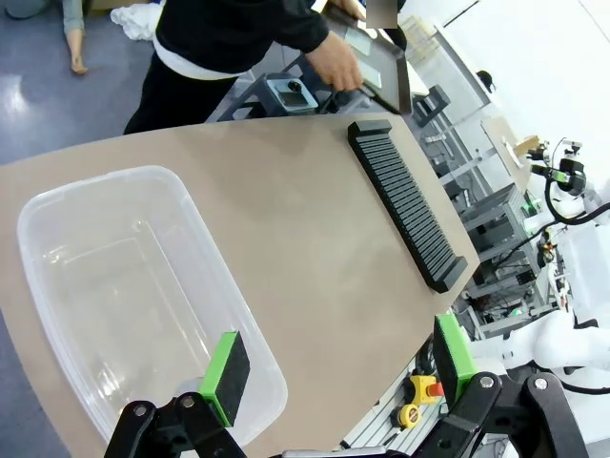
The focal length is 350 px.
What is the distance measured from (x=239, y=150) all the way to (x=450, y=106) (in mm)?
3802

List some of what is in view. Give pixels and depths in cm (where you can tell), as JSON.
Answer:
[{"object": "long black slotted rack", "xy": [406, 199], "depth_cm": 87.8}, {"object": "clear tub", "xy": [114, 286]}]

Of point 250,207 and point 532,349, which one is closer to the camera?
point 250,207

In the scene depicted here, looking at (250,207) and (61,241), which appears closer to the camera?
(61,241)

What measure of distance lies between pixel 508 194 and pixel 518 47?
2.100 m

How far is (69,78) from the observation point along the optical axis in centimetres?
135.3

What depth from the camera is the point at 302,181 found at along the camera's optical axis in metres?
0.689

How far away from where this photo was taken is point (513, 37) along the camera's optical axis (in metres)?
2.967

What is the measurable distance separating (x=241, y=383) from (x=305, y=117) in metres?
0.738

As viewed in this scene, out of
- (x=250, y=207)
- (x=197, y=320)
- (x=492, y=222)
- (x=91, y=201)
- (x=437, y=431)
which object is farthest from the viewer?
(x=492, y=222)

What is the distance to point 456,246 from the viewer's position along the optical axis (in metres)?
1.006

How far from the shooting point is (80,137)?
1.309 meters

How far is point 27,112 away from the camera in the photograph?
45.64 inches

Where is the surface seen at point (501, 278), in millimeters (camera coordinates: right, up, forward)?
(1632, -365, 2536)

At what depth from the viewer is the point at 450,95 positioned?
11.868 ft

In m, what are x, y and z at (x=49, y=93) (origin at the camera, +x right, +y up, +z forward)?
(-1.250, 0.688, 1.259)

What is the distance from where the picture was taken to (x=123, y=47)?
1.627 metres

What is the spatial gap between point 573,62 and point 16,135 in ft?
15.469
